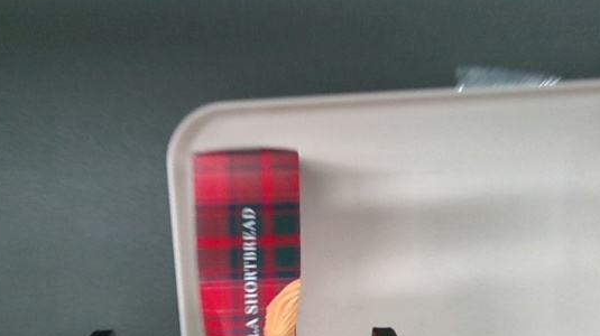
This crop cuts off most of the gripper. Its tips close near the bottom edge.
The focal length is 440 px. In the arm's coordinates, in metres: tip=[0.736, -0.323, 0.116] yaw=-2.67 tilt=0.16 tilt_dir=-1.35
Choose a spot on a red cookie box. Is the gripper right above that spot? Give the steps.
Red cookie box: pixel (248, 253)
Going straight down, the gripper lands at: (241, 332)
Error right in the picture ≈ 0.003 m
Error up in the picture ≈ 0.031 m
Picture right, in the arm's axes = (cos(yaw), sin(yaw)) = (cos(-2.67), sin(-2.67)) = (-0.891, -0.454)
Picture up, in the arm's axes = (-sin(yaw), cos(yaw)) = (0.454, -0.891)
Move = error right × picture right + error up × picture up = 0.003 × (-0.891, -0.454) + 0.031 × (0.454, -0.891) = (0.011, -0.029) m
New position = tip + move = (0.736, -0.323) + (0.011, -0.029) = (0.747, -0.352) m
Length of the move = √(0.011² + (-0.029)²) = 0.031 m
Lined up (within 0.02 m)? 0.031 ≥ 0.02, so no
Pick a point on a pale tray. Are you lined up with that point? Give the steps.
Pale tray: pixel (472, 253)
Going straight down, the gripper lands at: (241, 332)
Error right in the picture ≈ 0.145 m
Error up in the picture ≈ 0.010 m
Picture right, in the arm's axes = (cos(yaw), sin(yaw)) = (cos(-2.67), sin(-2.67)) = (-0.891, -0.454)
Picture up, in the arm's axes = (-sin(yaw), cos(yaw)) = (0.454, -0.891)
Move = error right × picture right + error up × picture up = 0.145 × (-0.891, -0.454) + 0.010 × (0.454, -0.891) = (-0.125, -0.075) m
New position = tip + move = (0.736, -0.323) + (-0.125, -0.075) = (0.611, -0.398) m
Length of the move = √((-0.125)² + (-0.075)²) = 0.146 m
Lined up (within 0.02 m)? 0.146 ≥ 0.02, so no
